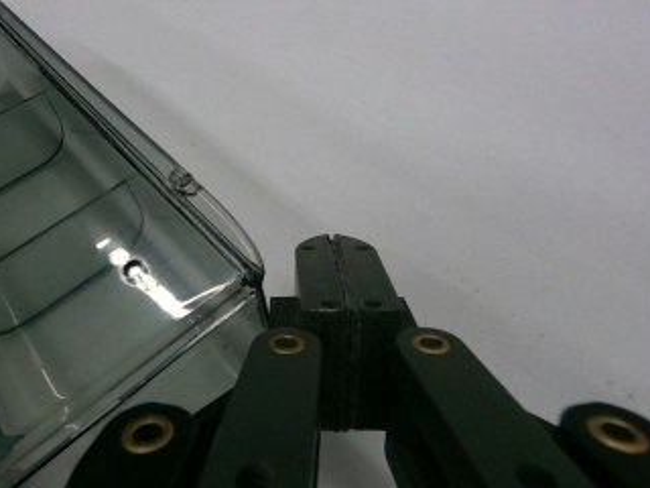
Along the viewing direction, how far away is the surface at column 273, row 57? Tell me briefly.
Around 0.196 m.

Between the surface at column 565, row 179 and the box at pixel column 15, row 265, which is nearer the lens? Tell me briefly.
The box at pixel column 15, row 265 sits closer.

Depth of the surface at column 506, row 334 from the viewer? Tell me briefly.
0.119 m, roughly.

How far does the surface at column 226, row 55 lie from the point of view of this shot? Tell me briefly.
It's roughly 0.198 m from the lens.

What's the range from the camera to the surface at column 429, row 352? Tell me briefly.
0.070 m or so.

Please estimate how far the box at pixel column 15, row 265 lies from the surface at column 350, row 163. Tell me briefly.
Looks like 0.114 m.

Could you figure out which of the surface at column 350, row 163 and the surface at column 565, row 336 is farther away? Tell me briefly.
The more distant is the surface at column 350, row 163.

